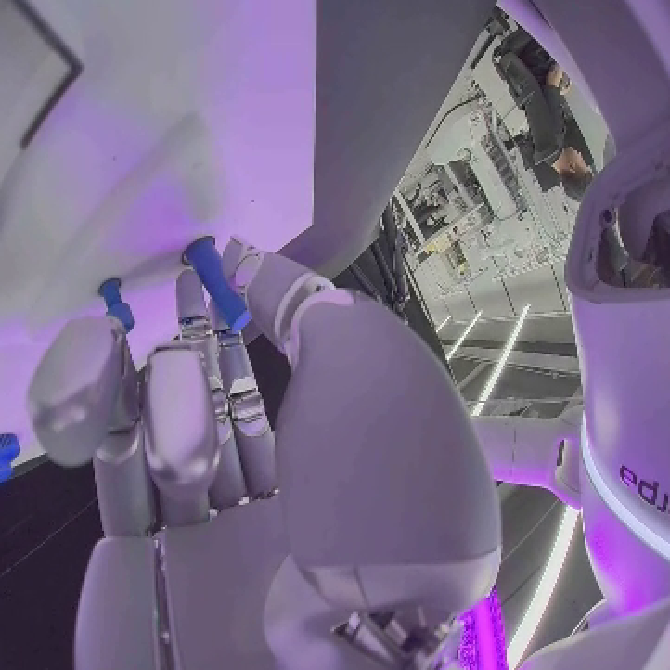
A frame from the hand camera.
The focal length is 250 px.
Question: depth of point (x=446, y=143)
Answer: Approximately 189.0 centimetres.

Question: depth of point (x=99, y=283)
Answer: Approximately 7.9 centimetres.

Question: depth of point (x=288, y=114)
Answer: Approximately 9.7 centimetres.

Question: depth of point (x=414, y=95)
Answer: Approximately 14.9 centimetres.

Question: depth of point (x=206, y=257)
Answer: Approximately 11.5 centimetres.

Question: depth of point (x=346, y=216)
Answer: Approximately 29.1 centimetres.

